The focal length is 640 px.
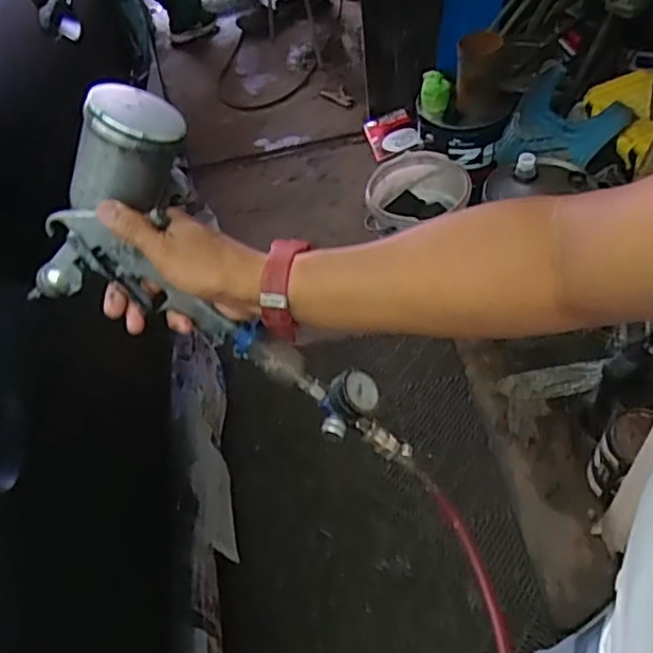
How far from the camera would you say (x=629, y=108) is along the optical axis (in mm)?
1814

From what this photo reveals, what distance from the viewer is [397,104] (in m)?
2.392

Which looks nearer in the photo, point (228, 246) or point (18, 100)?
point (228, 246)

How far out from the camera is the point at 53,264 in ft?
1.755

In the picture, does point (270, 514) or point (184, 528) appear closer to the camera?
point (184, 528)

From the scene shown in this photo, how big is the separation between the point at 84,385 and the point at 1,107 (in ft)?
1.697

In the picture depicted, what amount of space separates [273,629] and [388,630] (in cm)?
25.8

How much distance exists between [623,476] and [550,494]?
20.3 centimetres

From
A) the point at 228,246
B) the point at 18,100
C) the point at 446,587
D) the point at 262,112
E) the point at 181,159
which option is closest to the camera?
the point at 228,246

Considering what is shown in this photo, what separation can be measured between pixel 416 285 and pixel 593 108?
66.83 inches

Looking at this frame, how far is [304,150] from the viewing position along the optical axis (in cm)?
248.3

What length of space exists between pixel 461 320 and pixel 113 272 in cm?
28.6

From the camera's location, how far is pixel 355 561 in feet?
4.932

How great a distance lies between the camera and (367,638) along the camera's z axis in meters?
1.418

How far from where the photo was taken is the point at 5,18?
3.469 ft

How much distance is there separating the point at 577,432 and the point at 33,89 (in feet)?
4.604

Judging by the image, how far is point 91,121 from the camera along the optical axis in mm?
487

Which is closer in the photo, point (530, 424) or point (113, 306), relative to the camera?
point (113, 306)

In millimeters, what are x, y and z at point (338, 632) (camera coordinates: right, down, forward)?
(26, 684, 1433)

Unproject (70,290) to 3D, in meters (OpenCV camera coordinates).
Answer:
(-0.220, -0.031, 0.543)

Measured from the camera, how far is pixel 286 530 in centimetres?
153.9

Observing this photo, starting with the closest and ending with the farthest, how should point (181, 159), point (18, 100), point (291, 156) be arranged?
point (18, 100)
point (181, 159)
point (291, 156)

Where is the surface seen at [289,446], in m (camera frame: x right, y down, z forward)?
(-0.093, 0.300, 1.602)
